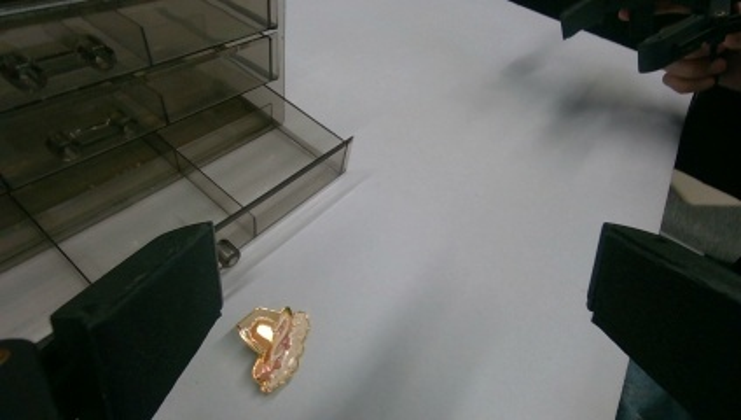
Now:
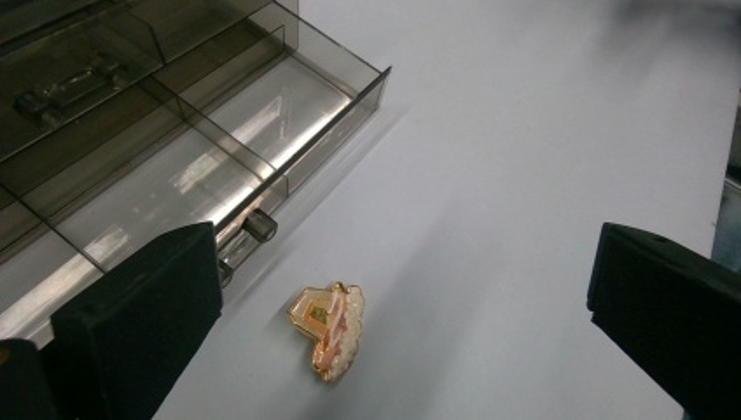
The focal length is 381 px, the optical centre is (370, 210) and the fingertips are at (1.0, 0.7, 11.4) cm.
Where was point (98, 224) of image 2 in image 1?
[94, 246]
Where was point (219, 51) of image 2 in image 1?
[215, 119]
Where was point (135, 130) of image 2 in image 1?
[136, 174]
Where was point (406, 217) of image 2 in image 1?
[357, 260]
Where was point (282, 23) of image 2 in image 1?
[270, 102]
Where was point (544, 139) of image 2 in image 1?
[491, 203]
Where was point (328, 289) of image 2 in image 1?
[277, 311]
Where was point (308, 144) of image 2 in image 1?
[275, 189]
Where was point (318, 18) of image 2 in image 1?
[303, 103]
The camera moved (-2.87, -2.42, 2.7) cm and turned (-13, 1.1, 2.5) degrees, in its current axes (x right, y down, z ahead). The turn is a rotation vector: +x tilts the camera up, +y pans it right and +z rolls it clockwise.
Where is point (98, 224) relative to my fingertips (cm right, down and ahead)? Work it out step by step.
In image 1: (94, 246)
Lens distortion: small
With the camera's turn undone = (94, 246) rotated by (13, -1.1, -2.5) degrees = (82, 171)
Shift in y = 171 - 224 = -53 px
Pixels from centre = 171 - 210 = -39 px
Depth = (focal length * move down - pixels from centre * move ahead) / shift = (381 * (-2.42) - (-39) * 2.7) / (-53) = (-922.02 - (-105.3)) / (-53) = -816.72 / (-53) = 15.4 cm
Right of the camera = (x - centre x) * depth / focal length = (98 - 370) * 15.4 / 381 = -11.0 cm
Down from the camera = (y - centre y) * depth / focal length = (224 - 210) * 15.4 / 381 = 0.6 cm
Offset = (right, down, depth) - fingertips = (-11.0, 0.6, 15.4) - (1.0, 0.7, 11.4) = (-12.0, -0.1, 4.0) cm
Between the fingers? no
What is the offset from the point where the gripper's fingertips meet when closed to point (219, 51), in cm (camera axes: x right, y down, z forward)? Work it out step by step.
In image 1: (215, 119)
Lens distortion: small
With the camera's turn undone = (215, 119) rotated by (13, -1.1, -2.5) degrees = (187, 27)
Shift in x = 187 - 219 = -32 px
Pixels from centre = 187 - 370 = -183 px
Depth = (focal length * move right - pixels from centre * move ahead) / shift = (381 * (-2.87) - (-183) * 2.7) / (-32) = (-1093.47 - (-494.1)) / (-32) = -599.37 / (-32) = 18.7 cm
Right of the camera = (x - centre x) * depth / focal length = (219 - 370) * 18.7 / 381 = -7.4 cm
Down from the camera = (y - centre y) * depth / focal length = (51 - 210) * 18.7 / 381 = -7.8 cm
Offset = (right, down, depth) - fingertips = (-7.4, -7.8, 18.7) - (1.0, 0.7, 11.4) = (-8.4, -8.5, 7.3) cm
Between the fingers? no
